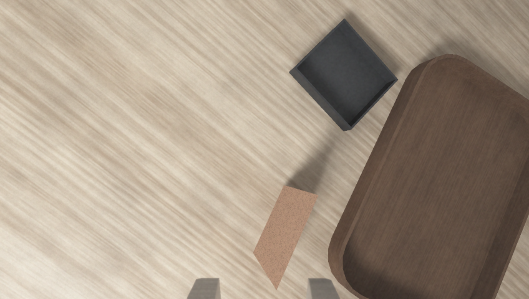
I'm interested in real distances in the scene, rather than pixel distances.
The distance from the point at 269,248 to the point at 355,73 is 8.1 inches.
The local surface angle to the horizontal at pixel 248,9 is 0°.
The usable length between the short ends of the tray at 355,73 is 3.2 inches.
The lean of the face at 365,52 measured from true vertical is 1°.
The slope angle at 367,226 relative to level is 0°.
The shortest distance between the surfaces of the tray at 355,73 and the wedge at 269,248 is 3.1 inches.
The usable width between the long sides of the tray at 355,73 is 2.8 inches.
